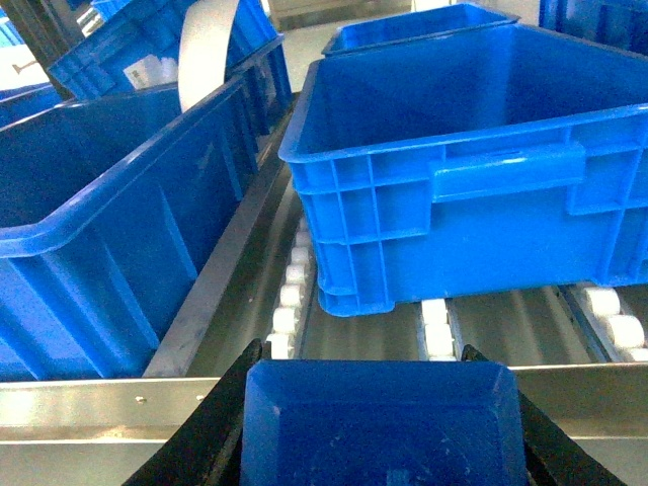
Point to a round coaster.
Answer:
Not in the image
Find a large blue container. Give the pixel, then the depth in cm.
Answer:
(x=476, y=163), 28.2 centimetres
